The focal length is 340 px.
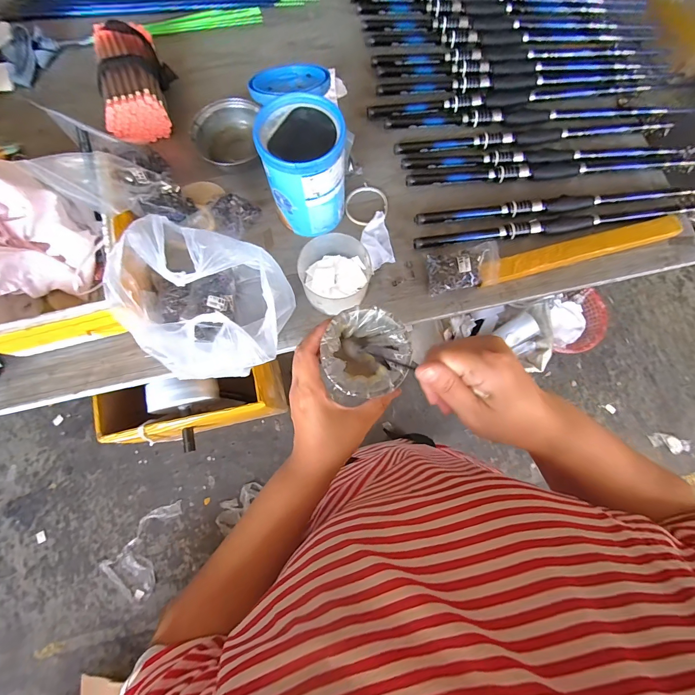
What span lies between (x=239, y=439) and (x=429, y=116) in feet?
3.859

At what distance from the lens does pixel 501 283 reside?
587 mm

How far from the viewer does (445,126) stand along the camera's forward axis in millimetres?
671

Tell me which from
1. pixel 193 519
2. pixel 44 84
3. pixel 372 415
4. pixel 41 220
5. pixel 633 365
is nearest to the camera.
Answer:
pixel 372 415

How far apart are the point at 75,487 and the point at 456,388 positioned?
1531 millimetres

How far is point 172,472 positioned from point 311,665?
1.304m

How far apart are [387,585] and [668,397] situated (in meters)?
1.697

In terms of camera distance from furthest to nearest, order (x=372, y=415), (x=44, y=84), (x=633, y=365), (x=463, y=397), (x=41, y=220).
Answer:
(x=633, y=365) → (x=44, y=84) → (x=41, y=220) → (x=372, y=415) → (x=463, y=397)

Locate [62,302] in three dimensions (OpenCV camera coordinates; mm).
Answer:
(-463, -74, 551)

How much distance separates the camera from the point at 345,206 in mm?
625

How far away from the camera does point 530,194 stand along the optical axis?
633mm

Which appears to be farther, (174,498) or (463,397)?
(174,498)

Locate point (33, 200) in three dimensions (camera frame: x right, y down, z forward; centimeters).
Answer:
(-46.0, -21.5, 49.6)

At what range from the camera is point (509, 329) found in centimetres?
96.9

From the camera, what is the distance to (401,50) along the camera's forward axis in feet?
2.371

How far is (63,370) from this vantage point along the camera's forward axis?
0.558 metres

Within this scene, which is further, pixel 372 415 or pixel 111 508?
pixel 111 508

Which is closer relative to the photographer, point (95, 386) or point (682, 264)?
point (95, 386)

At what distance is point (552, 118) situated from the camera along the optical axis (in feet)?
2.225

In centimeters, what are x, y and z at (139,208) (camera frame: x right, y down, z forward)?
(-33.7, -22.5, 54.9)

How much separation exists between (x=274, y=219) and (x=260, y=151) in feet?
0.540

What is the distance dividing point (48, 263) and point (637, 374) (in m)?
1.850

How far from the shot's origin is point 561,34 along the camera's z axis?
73.7 centimetres
